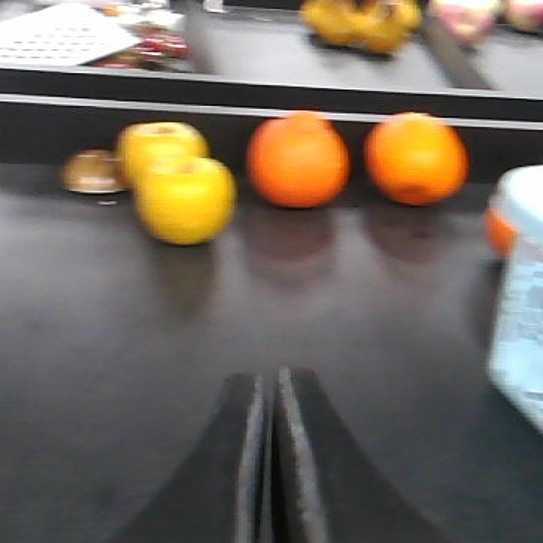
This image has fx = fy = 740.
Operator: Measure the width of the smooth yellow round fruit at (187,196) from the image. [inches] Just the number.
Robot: 3
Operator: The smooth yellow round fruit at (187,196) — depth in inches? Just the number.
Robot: 25
